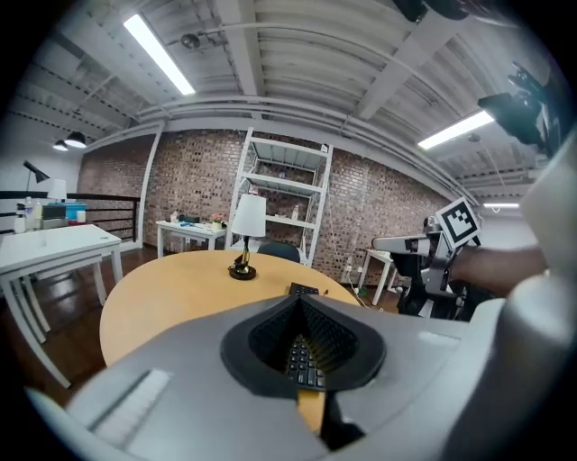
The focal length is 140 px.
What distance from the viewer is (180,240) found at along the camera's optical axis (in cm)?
196.9

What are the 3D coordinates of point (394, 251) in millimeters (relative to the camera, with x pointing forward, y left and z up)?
(216, -185, -42)

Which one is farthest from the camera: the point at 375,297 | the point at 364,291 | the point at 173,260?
the point at 364,291

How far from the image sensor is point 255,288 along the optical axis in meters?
0.547

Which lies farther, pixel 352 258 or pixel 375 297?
pixel 352 258

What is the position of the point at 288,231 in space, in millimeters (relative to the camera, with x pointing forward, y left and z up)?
(2136, 68, -48)

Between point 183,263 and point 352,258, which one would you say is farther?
point 352,258

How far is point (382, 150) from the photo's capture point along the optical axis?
6.895ft

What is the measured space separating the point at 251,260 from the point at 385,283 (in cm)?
279.1

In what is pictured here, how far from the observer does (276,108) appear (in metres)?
1.564

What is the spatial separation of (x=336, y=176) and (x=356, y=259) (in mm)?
1486

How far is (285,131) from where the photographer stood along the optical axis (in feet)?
6.467

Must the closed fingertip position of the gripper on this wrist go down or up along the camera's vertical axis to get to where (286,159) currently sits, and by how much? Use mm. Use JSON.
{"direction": "up", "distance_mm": 1048}

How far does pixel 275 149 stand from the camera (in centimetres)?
153.2

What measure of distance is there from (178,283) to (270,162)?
6.418 ft

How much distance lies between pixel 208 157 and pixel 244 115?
0.949 metres

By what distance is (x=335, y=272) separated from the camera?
2281 millimetres

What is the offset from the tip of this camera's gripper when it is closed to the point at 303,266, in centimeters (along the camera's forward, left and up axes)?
(83.3, -6.3, -21.1)

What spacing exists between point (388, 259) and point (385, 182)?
4.685 ft

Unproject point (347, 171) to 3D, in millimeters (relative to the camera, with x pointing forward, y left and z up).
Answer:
(2116, -913, 969)

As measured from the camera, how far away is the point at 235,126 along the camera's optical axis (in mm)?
1890

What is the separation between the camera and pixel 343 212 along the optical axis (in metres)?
2.185

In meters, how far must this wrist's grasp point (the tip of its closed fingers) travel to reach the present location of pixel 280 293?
0.493

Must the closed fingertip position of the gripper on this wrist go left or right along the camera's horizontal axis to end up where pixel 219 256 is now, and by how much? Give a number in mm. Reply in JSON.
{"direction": "left", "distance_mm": 480}

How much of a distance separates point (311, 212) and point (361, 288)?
64.30 inches

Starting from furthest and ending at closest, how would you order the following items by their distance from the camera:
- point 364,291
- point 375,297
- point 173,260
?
point 364,291
point 375,297
point 173,260

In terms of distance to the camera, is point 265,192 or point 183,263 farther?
point 265,192
